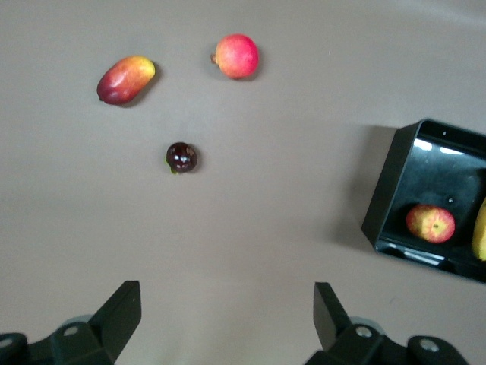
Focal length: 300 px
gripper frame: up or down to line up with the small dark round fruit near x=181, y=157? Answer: Up
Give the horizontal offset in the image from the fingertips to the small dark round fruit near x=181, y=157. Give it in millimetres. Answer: Left: 112 mm
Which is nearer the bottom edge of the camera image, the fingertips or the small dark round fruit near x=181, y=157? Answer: The fingertips
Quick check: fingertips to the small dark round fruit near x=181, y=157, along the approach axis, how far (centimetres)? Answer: 40 cm
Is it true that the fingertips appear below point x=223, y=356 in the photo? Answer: No
